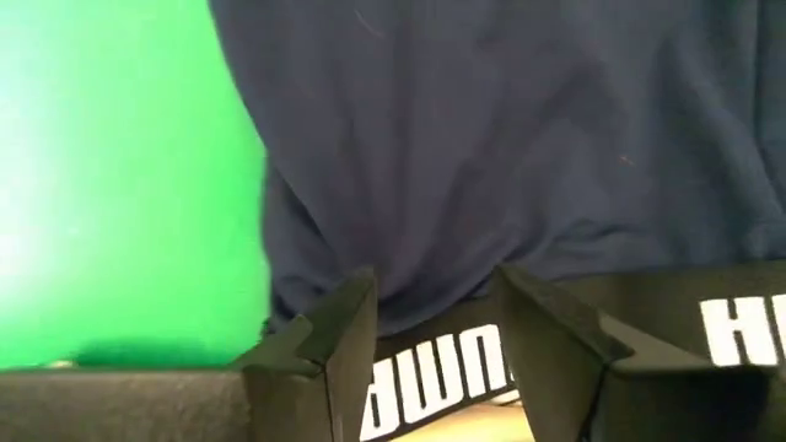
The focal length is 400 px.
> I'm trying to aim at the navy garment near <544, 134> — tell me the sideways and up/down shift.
right: 1.7 in and up: 1.4 in
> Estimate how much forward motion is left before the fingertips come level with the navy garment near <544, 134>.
roughly 1.9 in
